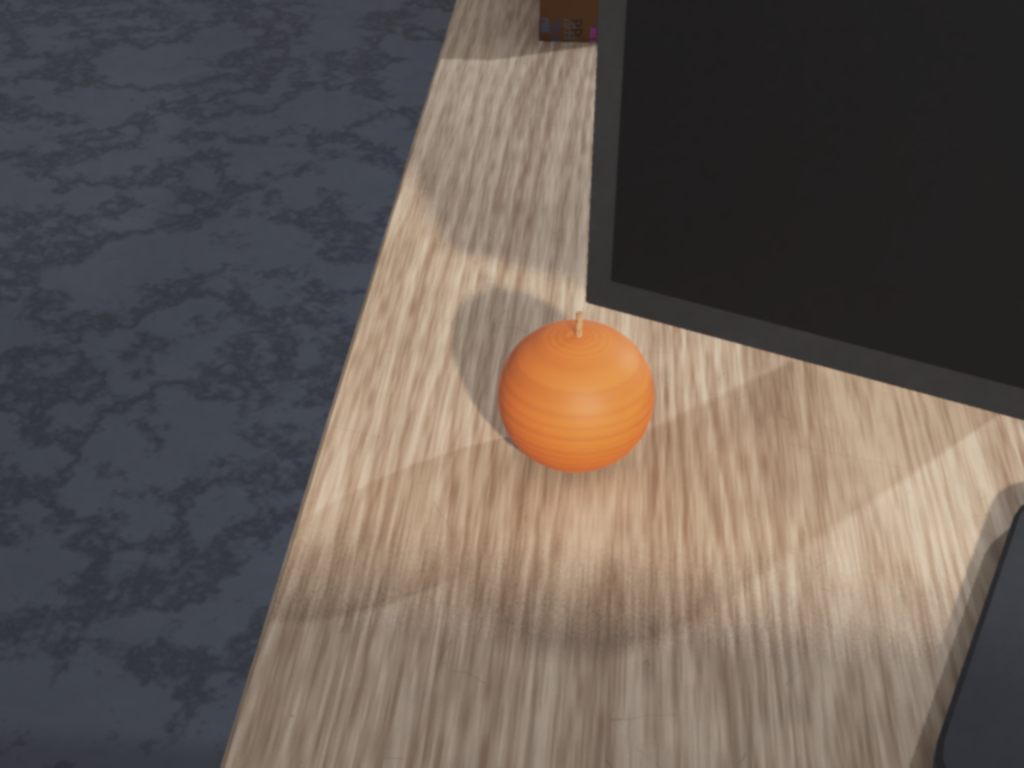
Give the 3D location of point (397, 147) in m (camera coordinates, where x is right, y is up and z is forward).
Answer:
(-0.190, 0.393, 2.488)

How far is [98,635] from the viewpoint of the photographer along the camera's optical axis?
1563 millimetres

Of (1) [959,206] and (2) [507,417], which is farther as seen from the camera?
(2) [507,417]

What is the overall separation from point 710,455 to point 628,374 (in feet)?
0.196

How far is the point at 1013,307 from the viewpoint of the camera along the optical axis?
1.419 ft

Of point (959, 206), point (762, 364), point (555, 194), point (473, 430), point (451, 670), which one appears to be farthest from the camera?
point (555, 194)

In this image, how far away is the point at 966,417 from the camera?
60.9 centimetres

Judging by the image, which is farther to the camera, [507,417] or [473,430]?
[473,430]

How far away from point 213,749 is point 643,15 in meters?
1.151

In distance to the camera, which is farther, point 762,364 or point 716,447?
point 762,364

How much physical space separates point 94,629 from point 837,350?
125.6 centimetres

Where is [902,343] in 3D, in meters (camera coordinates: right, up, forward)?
(0.119, 0.012, 0.455)

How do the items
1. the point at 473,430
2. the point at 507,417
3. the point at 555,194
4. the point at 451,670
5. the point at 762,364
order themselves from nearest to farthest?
the point at 451,670 → the point at 507,417 → the point at 473,430 → the point at 762,364 → the point at 555,194

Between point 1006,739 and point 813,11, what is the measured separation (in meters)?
0.227

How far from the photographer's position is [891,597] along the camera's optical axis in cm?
52.3

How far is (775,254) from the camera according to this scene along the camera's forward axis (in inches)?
18.07

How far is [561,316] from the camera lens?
668mm

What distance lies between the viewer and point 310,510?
0.557 meters

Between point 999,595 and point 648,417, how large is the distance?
0.139 metres

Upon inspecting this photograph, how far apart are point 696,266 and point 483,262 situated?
243mm

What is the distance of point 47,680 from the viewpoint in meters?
1.511

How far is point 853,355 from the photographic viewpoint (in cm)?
46.6

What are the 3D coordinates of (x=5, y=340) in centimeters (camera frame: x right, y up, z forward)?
(-68.0, 5.8, 200.9)
